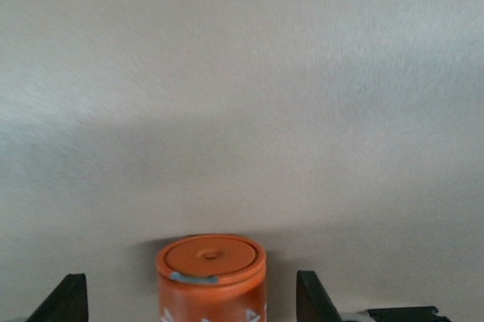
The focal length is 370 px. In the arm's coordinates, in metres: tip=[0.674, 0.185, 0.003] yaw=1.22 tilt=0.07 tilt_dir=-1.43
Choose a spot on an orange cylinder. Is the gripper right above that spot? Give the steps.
Orange cylinder: at (211, 286)
Spot straight below the gripper: (193, 281)
Error right in the image ≈ 0.011 m
Error up in the image ≈ 0.016 m
Image right, in the arm's axes = (cos(yaw), sin(yaw)) = (cos(1.22), sin(1.22)) = (0.344, 0.939)
Image up, in the arm's axes = (-sin(yaw), cos(yaw)) = (-0.939, 0.344)
Move = error right · image right + error up · image up = 0.011 · (0.344, 0.939) + 0.016 · (-0.939, 0.344) = (-0.011, 0.016) m
Target = tip + move = (0.674, 0.185) + (-0.011, 0.016) = (0.663, 0.201) m
Length of the move = √((-0.011)² + 0.016²) = 0.019 m
Lined up (within 0.02 m)? 0.019 < 0.02, so yes
